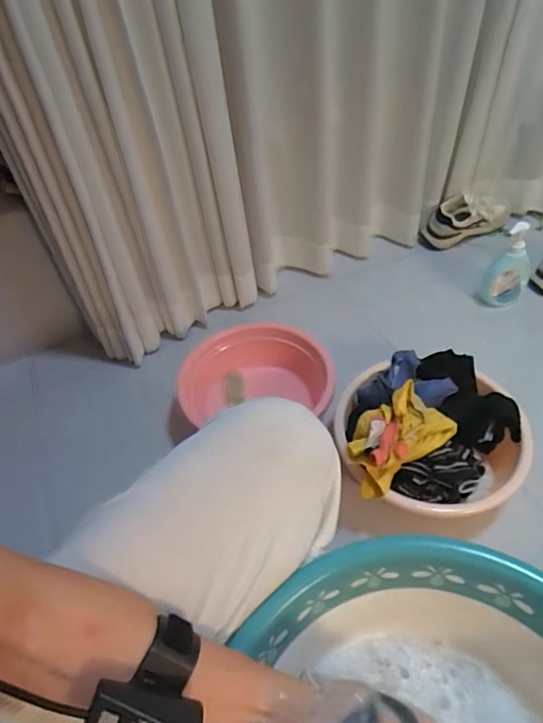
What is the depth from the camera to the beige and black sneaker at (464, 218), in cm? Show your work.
Edge pixels: (420, 236), (504, 205)
Real size parallel to the image plane ≈ 25.1 cm
Apparent size = √((504 - 420)² + (236 - 205)²) = 90 px
Focal length ≈ 490 px
Distance = focal length × real size / apparent size = 490 × 25.1 / 90 = 136.7 cm
